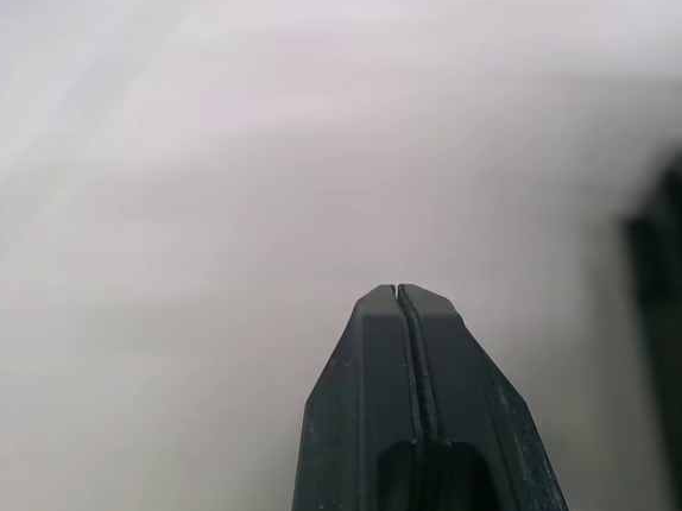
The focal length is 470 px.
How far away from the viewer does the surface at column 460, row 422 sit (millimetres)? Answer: 58 mm
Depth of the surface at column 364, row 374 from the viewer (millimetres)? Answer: 65 mm
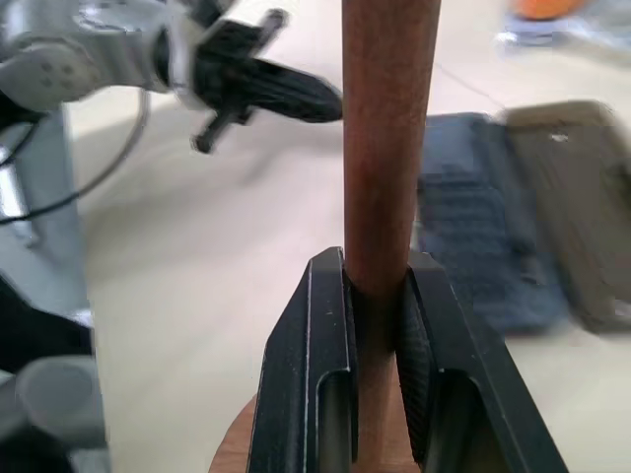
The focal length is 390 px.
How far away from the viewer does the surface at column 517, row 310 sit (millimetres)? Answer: 224 mm
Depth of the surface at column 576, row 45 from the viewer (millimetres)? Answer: 401 mm
